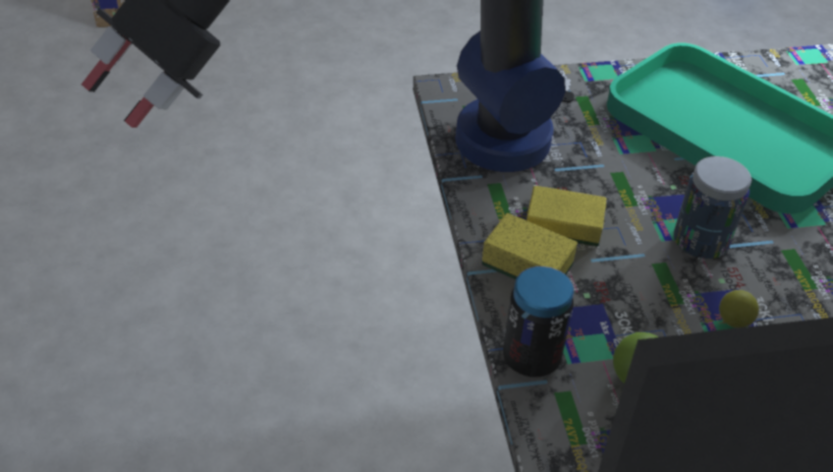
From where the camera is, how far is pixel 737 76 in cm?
141.1

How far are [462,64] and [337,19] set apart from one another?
1.577 m

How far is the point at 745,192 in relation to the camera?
43.61 inches

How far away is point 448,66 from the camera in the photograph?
2.605m

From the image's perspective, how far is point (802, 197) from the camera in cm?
121.8

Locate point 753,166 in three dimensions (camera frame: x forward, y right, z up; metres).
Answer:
(1.297, 0.450, 0.092)

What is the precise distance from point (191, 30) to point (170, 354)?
1.079m

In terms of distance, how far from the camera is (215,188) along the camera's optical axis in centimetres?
224.1

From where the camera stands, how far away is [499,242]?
3.715 feet

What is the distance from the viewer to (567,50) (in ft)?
8.769

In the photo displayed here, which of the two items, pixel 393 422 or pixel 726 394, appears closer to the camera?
pixel 726 394

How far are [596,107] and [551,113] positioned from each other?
0.162 m

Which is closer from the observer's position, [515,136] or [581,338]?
[581,338]

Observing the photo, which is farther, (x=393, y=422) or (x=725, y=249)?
(x=393, y=422)

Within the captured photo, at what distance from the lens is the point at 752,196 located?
1.252 m

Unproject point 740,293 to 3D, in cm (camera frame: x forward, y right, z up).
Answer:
(108.3, 36.1, -6.4)

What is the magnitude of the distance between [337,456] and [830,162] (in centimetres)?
96.5

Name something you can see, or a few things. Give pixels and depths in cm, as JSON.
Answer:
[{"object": "ball", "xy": [739, 309], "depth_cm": 107.3}]
